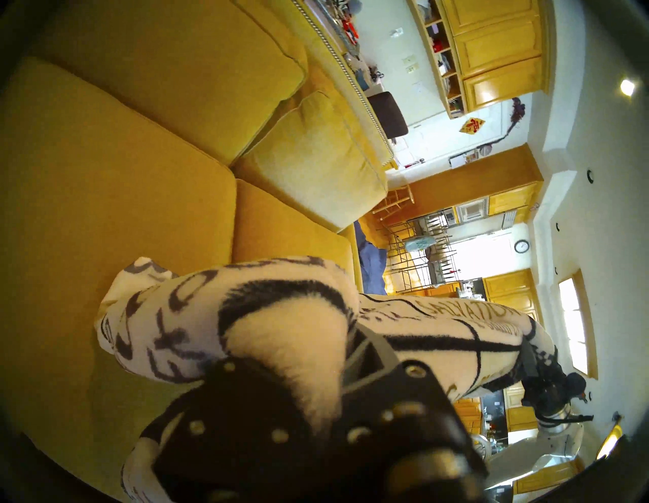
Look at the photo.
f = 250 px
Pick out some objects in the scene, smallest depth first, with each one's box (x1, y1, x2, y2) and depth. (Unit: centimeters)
yellow cushion: [33, 0, 307, 165]; 43.8 cm
yellow cushion: [258, 0, 393, 165]; 56.2 cm
yellow cushion: [232, 180, 354, 279]; 64.4 cm
yellow cushion: [233, 66, 387, 232]; 72.8 cm
wooden cabinet: [455, 15, 542, 79]; 147.0 cm
dark brown chair: [367, 91, 408, 139]; 159.7 cm
wooden cabinet: [464, 57, 543, 111]; 181.3 cm
blue cloth: [354, 221, 387, 295]; 313.1 cm
wooden cabinet: [489, 184, 536, 215]; 329.2 cm
microwave: [455, 197, 489, 223]; 364.3 cm
wooden chair: [372, 185, 414, 221]; 368.5 cm
wooden cabinet: [506, 406, 538, 432]; 401.7 cm
round wall clock: [514, 239, 530, 254]; 437.2 cm
wooden cabinet: [483, 269, 543, 324]; 474.3 cm

